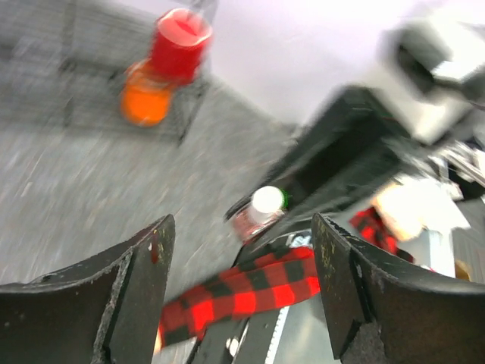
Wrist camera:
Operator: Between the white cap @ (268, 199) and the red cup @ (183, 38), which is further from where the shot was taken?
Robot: red cup
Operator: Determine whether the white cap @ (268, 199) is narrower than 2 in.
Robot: yes
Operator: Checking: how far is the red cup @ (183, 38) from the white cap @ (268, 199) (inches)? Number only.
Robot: 15.2
